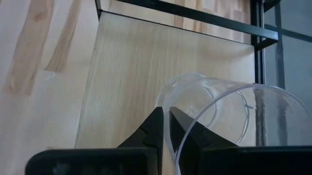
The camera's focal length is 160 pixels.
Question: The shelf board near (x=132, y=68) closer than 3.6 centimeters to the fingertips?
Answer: No

